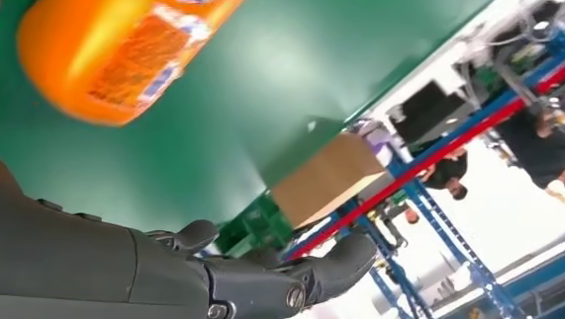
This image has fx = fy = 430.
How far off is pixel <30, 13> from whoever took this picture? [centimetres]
23.2cm, roughly.
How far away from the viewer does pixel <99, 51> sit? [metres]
It's about 0.220m away.
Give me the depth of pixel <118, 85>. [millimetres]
Looks like 241mm.
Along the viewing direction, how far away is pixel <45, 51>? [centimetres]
About 22.4cm.
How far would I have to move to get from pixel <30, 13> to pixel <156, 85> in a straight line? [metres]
0.079m or so.
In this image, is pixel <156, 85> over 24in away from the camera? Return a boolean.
False
